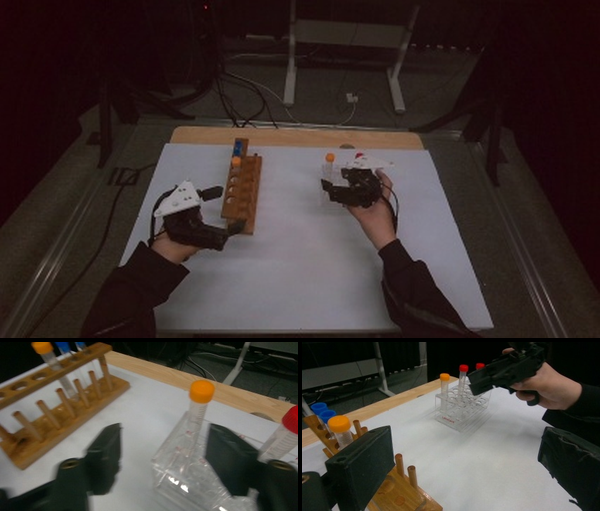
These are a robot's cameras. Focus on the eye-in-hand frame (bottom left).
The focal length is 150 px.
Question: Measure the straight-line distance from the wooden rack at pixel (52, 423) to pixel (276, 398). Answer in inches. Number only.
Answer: 60.1

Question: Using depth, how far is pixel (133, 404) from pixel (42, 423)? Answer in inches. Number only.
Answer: 6.4

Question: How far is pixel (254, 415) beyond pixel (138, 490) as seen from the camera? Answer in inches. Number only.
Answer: 2.9

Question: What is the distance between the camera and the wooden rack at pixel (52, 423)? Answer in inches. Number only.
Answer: 9.3

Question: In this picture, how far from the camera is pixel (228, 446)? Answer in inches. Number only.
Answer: 2.9

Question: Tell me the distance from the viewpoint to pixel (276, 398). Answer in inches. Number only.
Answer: 47.3

